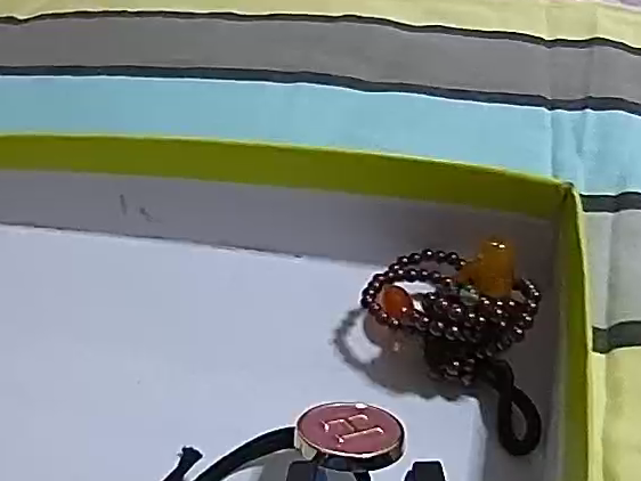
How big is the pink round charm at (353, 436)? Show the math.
Actual span ≈ 2.0 cm
Endpoints: (298, 419), (403, 452)
Span in pixels = √((403 − 298)² + (452 − 419)²) = 110 px
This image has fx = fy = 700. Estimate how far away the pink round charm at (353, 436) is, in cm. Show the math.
Distance = focal length × actual span / span in pixels = 700 × 2.0 / 110 = 12.7 cm
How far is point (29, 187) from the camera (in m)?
0.19
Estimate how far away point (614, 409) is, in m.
0.15
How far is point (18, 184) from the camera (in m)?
0.19
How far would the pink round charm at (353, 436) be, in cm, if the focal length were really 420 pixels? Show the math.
Distance = focal length × actual span / span in pixels = 420 × 2.0 / 110 = 7.6 cm
